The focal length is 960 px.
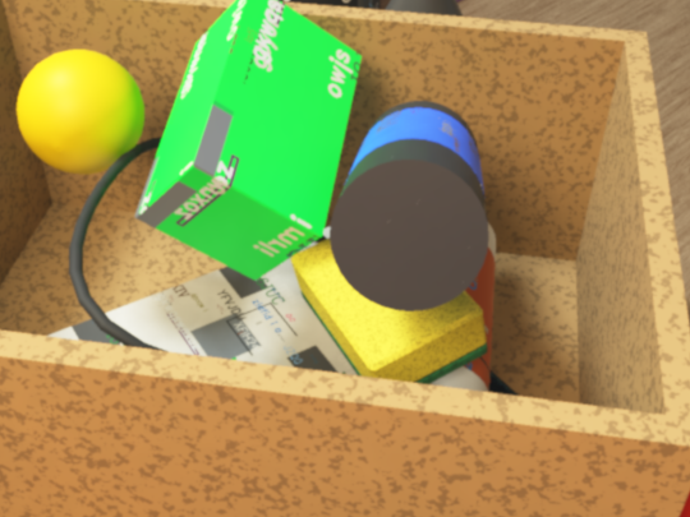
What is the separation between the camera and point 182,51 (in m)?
0.60

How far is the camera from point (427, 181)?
0.36 metres

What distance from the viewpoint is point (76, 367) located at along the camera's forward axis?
1.177 ft

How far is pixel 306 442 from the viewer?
0.37 meters

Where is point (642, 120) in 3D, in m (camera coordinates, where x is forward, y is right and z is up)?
(0.485, 0.149, 0.069)

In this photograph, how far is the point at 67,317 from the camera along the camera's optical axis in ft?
2.01

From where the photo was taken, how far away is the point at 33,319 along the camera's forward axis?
0.61m

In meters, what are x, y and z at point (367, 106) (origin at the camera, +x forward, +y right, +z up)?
(0.603, 0.014, 0.095)

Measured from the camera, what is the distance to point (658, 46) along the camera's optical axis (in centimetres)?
223.3

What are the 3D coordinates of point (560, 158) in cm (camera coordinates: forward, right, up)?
(60.5, 13.5, 6.3)

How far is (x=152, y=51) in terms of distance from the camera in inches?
23.69

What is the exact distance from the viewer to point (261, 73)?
1.600ft
